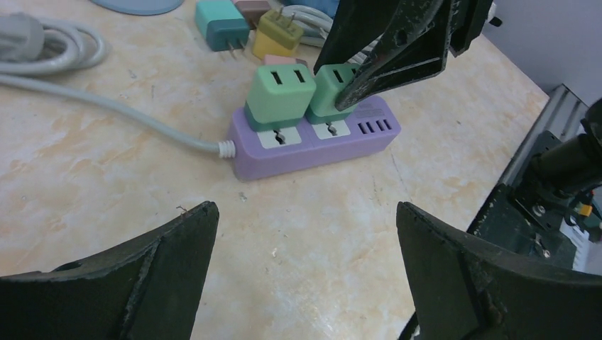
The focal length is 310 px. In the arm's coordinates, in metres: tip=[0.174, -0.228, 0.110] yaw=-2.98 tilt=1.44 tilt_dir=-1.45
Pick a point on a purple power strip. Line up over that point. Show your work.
Purple power strip: pixel (260, 162)
Going straight down, the gripper lands at: (261, 262)
Gap right in the picture ≈ -0.014 m
Gap up in the picture ≈ 0.064 m
Picture right, in the arm's axes = (cos(yaw), sin(yaw)) = (cos(-2.98), sin(-2.98)) = (-0.987, -0.161)
Picture up, in the arm's axes = (-sin(yaw), cos(yaw)) = (0.161, -0.987)
Move = gap right × picture right + gap up × picture up = -0.014 × (-0.987, -0.161) + 0.064 × (0.161, -0.987) = (0.024, -0.061) m
New position = tip + move = (0.174, -0.228) + (0.024, -0.061) = (0.198, -0.289) m
Distance to move = √(0.024² + (-0.061)²) = 0.066 m
Already lined up (within 0.02 m)? 0.066 ≥ 0.02, so no
